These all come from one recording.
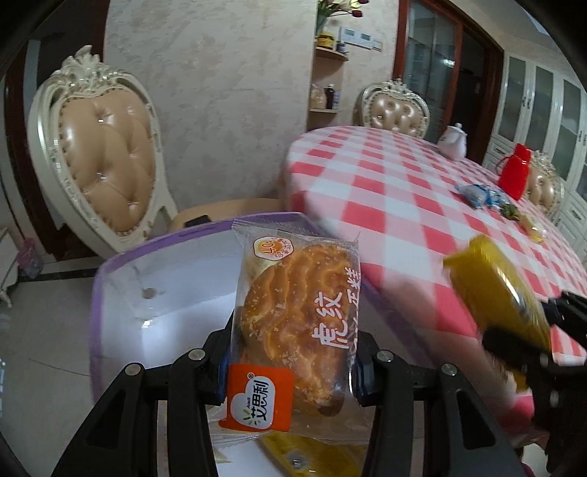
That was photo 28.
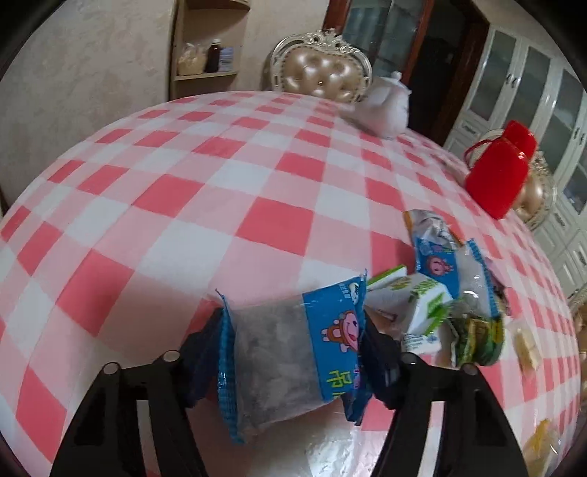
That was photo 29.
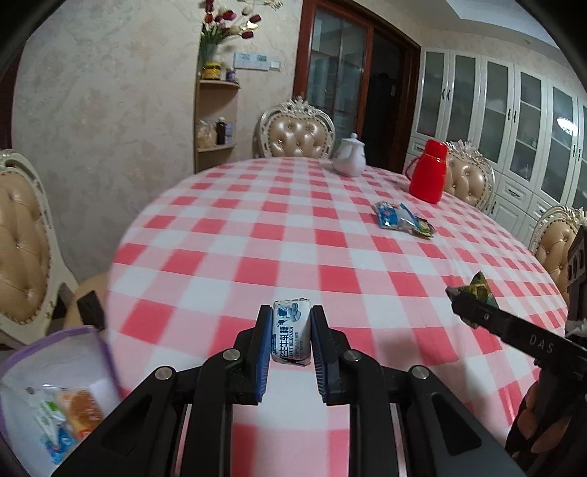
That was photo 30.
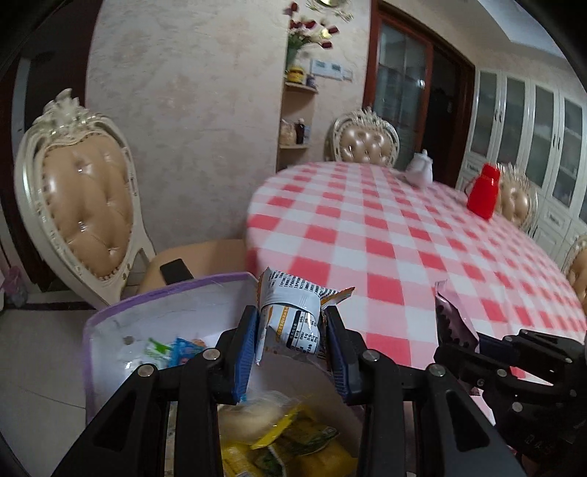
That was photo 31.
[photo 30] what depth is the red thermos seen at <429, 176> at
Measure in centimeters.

Roughly 65.2 cm from the viewpoint.

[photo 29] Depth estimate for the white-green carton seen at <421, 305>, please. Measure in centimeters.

11.0 cm, roughly.

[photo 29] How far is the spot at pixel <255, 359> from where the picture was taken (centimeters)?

Close to 8.8 cm.

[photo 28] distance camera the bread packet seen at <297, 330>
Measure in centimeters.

I'd estimate 8.5 cm.

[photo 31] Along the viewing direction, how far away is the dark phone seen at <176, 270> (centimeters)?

It's roughly 61.4 cm from the lens.

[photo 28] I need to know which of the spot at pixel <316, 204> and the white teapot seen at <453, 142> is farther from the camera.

My answer is the white teapot seen at <453, 142>.

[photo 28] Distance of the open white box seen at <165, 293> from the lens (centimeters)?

It's 25.1 cm away.

